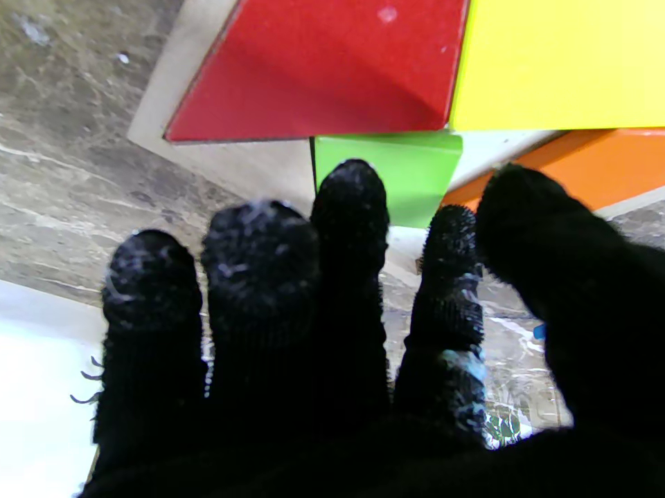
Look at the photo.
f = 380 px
The z-distance from the camera to the red triangle seen at x=325, y=65 is four inches.
In this image, the depth of the yellow triangle seen at x=603, y=63 is roughly four inches.
From the camera's viewpoint, the closer of the spot at pixel x=305, y=110 and the spot at pixel x=68, y=108 is the spot at pixel x=305, y=110.
